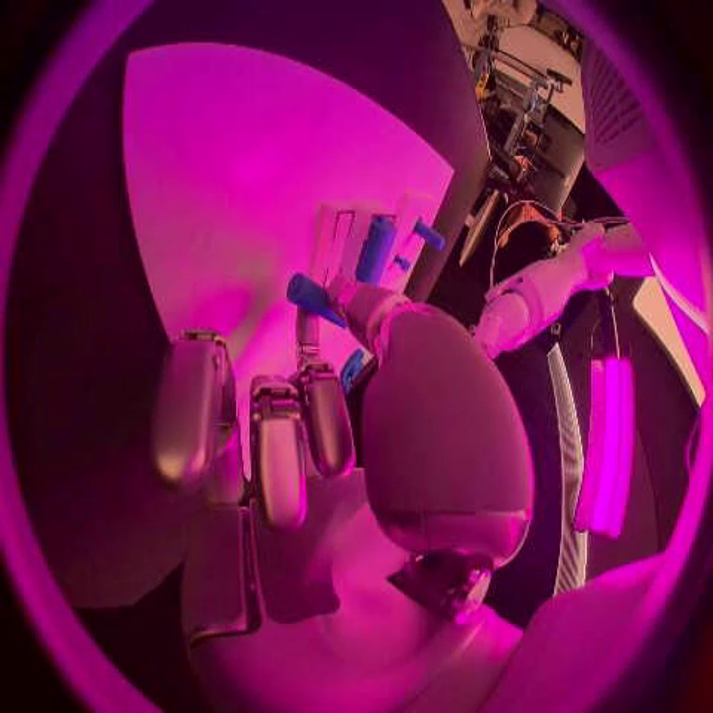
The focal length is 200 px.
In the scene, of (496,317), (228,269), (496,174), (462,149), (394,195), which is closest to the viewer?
(228,269)

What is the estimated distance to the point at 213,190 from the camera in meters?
0.064

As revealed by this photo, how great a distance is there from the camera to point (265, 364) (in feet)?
0.546

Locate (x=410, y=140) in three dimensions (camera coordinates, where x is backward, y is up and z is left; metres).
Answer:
(-0.139, 0.160, -0.055)

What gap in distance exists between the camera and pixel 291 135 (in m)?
0.075

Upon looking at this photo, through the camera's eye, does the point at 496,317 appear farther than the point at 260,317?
Yes

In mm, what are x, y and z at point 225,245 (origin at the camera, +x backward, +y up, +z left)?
(-84, 45, 65)

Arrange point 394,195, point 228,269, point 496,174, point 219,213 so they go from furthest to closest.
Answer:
point 496,174 > point 394,195 > point 228,269 > point 219,213

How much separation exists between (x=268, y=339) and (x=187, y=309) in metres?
0.072

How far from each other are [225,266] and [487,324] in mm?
388

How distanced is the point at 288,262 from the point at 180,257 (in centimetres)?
7.1

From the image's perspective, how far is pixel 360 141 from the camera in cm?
10.6

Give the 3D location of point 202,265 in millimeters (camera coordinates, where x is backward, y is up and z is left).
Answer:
(-80, 36, 74)

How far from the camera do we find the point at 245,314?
0.121m

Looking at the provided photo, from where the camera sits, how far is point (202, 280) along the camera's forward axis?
83mm

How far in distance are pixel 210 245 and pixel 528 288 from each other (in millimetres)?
468

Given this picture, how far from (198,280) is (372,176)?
13.9 cm

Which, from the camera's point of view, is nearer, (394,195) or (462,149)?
(394,195)

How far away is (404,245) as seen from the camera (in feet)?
0.836

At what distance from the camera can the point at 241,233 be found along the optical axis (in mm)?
88

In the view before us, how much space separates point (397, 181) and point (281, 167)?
0.421 feet

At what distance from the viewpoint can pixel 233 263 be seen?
0.094 meters
